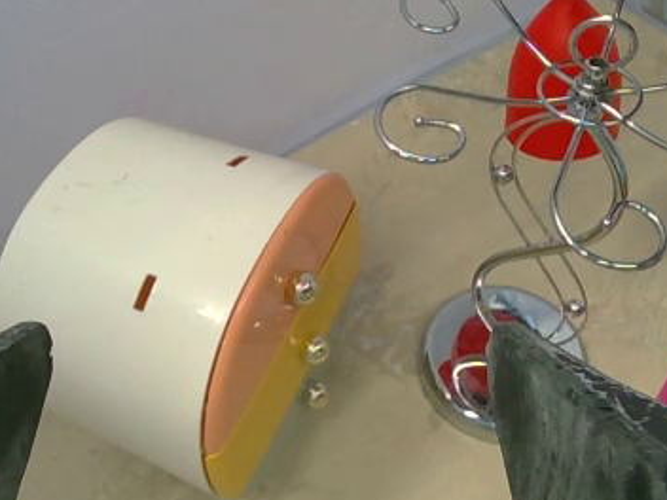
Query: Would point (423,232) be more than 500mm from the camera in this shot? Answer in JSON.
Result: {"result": true}
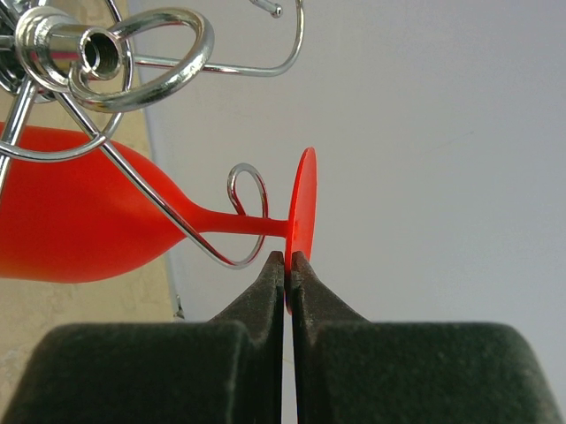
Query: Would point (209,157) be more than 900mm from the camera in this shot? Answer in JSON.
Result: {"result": false}
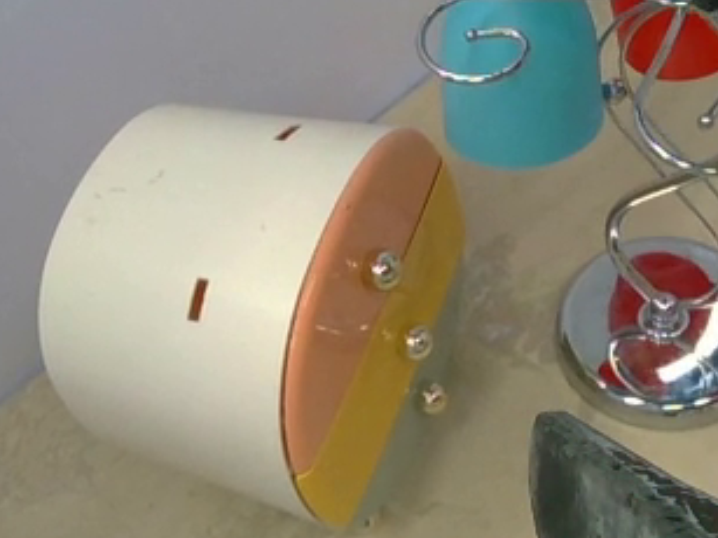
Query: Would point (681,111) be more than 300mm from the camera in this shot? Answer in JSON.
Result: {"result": true}
